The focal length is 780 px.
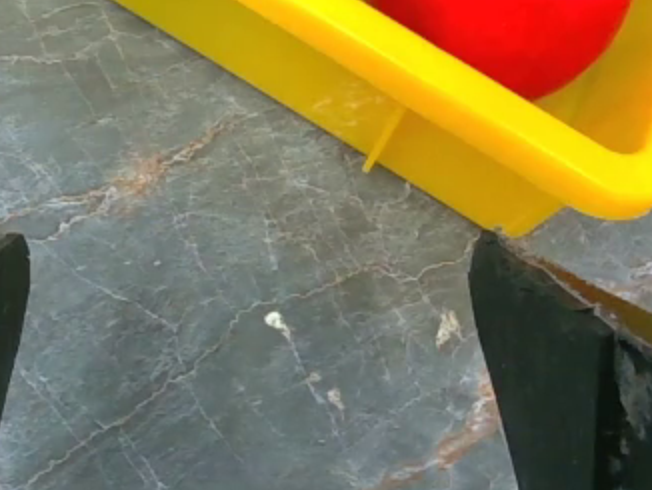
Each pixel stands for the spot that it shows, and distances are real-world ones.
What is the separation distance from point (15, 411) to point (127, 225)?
5.6 cm

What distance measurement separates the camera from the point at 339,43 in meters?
0.180

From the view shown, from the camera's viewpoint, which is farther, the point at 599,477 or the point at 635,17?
the point at 635,17

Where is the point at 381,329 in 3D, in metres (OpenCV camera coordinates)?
(0.015, 0.022, 0.219)

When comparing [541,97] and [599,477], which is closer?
[599,477]

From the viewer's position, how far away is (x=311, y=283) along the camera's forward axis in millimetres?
219

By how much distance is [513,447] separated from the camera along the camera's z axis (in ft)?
0.443

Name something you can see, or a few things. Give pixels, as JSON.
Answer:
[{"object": "tray", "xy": [203, 1]}]

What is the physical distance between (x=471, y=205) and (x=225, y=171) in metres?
0.071

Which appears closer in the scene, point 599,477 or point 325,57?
point 599,477

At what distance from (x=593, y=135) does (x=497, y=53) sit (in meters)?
0.041

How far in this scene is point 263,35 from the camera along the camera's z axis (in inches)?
8.13

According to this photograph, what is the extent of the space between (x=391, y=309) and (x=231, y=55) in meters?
0.087

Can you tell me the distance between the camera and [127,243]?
0.211 meters

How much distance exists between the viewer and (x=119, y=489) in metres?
0.188

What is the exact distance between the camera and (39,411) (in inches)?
7.47

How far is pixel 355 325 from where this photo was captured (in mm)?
217

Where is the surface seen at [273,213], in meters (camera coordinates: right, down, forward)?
(-0.015, -0.009, 0.225)
